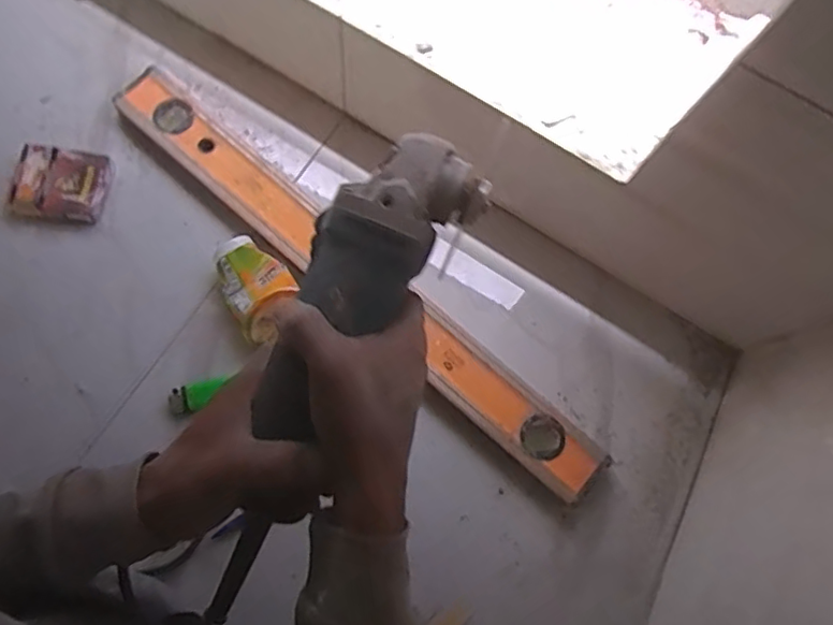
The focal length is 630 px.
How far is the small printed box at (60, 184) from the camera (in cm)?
63.8
